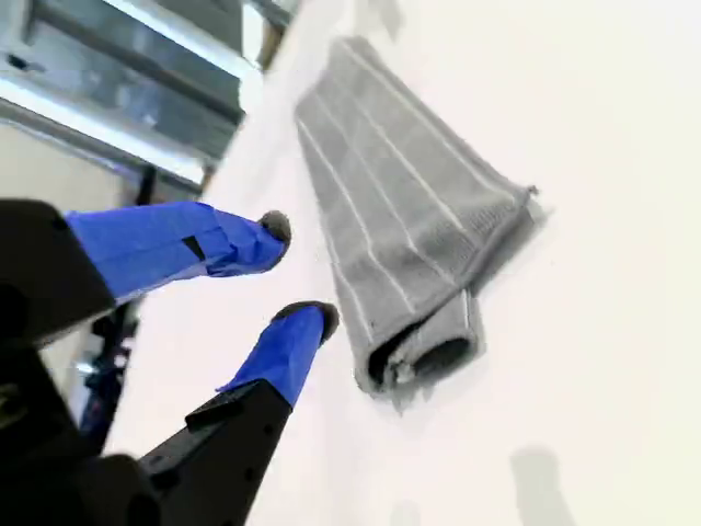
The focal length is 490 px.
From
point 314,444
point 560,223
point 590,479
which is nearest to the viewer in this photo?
point 590,479

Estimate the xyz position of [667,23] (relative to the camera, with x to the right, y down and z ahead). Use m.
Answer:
(0.125, -0.095, 0.196)

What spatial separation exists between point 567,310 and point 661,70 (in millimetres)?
101

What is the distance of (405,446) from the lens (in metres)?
0.23

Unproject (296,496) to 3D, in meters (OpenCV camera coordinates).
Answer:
(-0.032, 0.131, 0.276)

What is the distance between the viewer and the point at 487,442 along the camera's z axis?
0.642ft

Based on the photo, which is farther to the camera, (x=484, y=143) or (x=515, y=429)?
(x=484, y=143)

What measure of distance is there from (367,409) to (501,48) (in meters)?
0.21

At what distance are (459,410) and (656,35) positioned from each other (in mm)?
173

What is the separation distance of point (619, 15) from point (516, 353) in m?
0.15

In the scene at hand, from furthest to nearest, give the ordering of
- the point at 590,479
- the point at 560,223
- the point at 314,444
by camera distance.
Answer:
the point at 314,444 > the point at 560,223 > the point at 590,479

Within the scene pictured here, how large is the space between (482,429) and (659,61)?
0.531 feet

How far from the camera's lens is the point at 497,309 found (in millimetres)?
216

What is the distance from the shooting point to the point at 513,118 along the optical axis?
0.25 metres

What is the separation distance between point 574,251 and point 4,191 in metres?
2.84

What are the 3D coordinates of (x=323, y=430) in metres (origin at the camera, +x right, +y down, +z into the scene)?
(-0.017, 0.095, 0.279)

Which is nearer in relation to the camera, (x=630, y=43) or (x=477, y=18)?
(x=630, y=43)

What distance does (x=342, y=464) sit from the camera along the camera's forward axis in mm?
254

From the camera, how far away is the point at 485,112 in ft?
0.89

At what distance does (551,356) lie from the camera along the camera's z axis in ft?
0.62

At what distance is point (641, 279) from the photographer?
0.562 ft

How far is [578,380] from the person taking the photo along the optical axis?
0.573 feet

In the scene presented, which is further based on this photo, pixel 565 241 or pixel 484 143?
pixel 484 143
